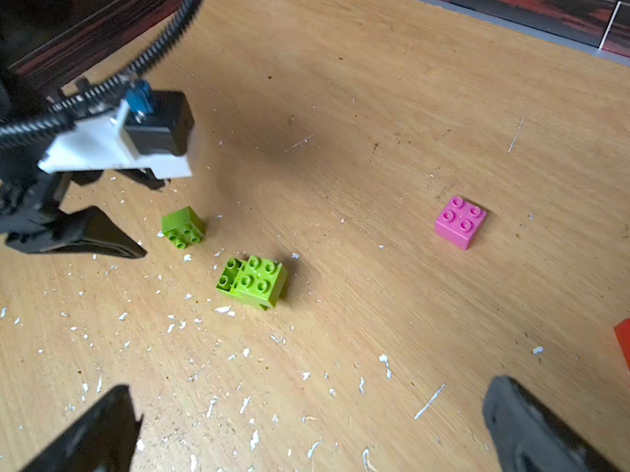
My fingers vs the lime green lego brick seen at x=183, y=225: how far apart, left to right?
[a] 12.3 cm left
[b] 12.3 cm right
a
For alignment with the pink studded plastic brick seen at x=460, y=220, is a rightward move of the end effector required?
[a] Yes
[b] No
a
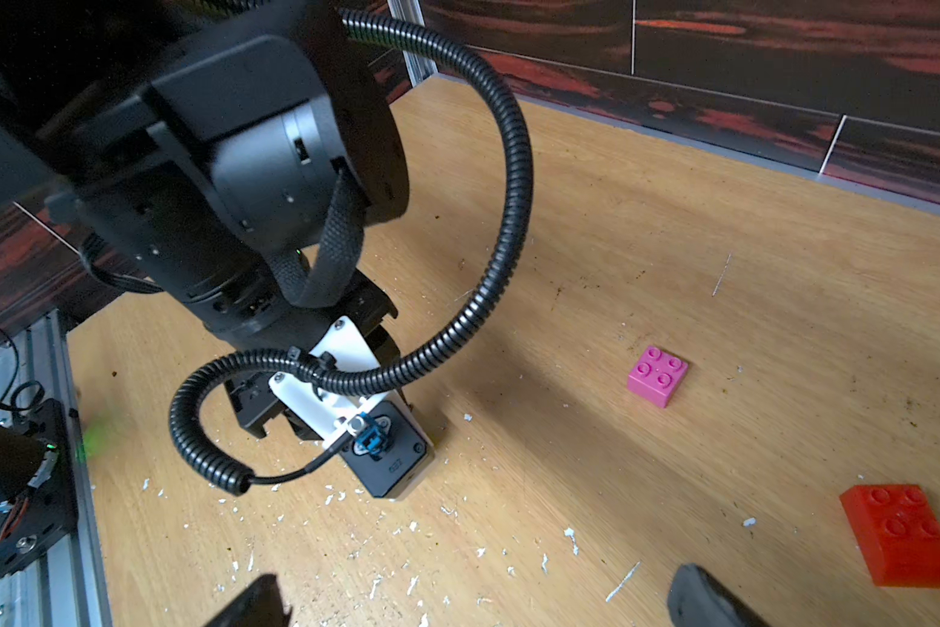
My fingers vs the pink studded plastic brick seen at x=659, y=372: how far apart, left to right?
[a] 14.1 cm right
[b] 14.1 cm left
a
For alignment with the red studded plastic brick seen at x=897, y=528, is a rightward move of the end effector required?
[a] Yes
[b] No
a
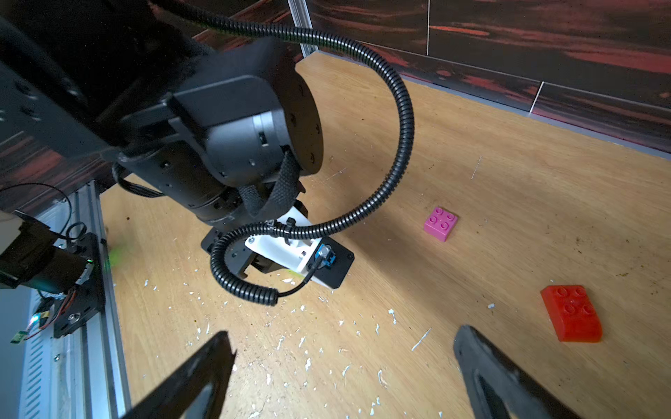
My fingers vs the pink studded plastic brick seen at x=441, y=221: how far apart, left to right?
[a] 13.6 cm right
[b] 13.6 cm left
a
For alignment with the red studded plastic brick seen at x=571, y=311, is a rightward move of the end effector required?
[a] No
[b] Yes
b
